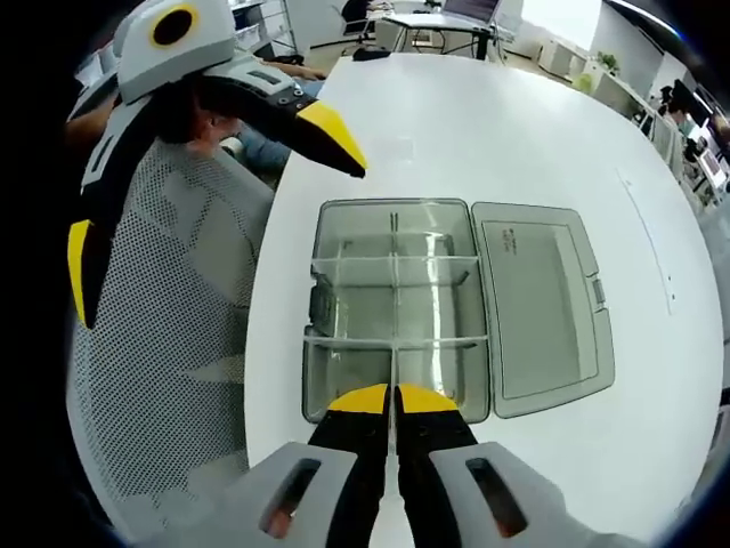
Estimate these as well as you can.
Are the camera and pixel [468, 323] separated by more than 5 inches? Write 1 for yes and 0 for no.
1
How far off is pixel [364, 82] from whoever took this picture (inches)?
14.2 inches
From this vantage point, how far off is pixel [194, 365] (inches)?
6.3 inches
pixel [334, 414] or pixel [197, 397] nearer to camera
pixel [334, 414]
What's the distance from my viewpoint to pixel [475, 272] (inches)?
6.4 inches
